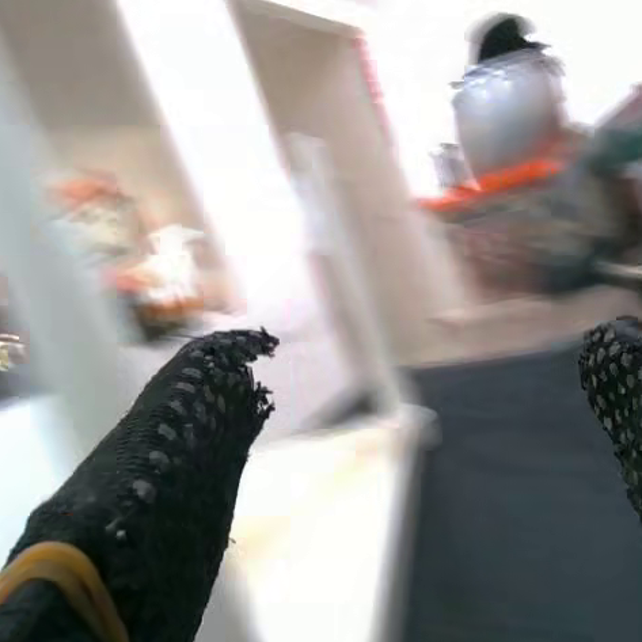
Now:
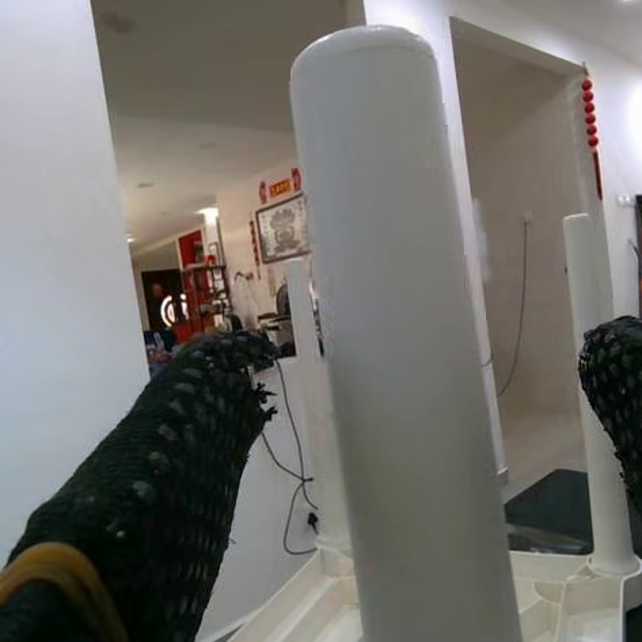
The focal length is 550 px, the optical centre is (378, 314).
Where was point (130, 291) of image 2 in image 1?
out of view
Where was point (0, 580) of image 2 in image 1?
on the gripper
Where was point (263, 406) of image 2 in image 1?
on the gripper
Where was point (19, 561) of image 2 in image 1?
on the gripper
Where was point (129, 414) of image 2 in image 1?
on the gripper
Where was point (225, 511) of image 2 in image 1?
on the gripper
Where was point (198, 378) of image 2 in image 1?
on the gripper
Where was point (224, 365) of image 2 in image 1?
on the gripper
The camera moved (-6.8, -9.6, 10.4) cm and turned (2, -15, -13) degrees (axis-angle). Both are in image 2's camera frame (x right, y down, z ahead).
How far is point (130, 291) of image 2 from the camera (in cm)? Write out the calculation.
Match in image 1: out of view, so can't triangulate
Depth by eye: about 91.0 cm
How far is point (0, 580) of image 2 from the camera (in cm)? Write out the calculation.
Match in image 1: it moves with the camera, so can't triangulate
Depth by eye: about 5.1 cm
